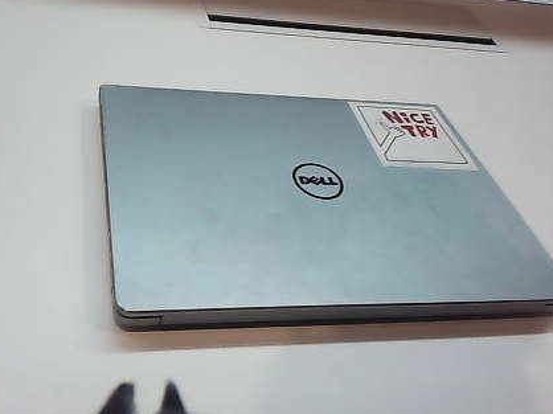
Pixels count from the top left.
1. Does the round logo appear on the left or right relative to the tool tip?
Right
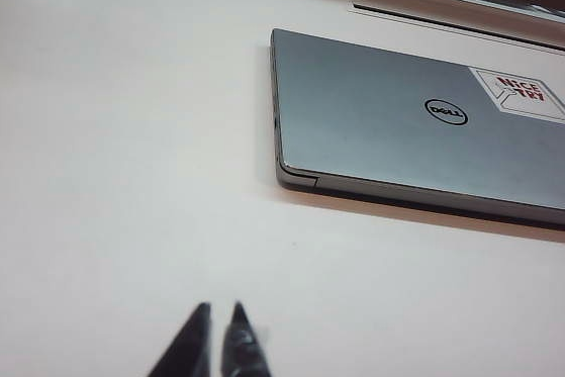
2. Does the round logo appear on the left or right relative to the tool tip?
Right
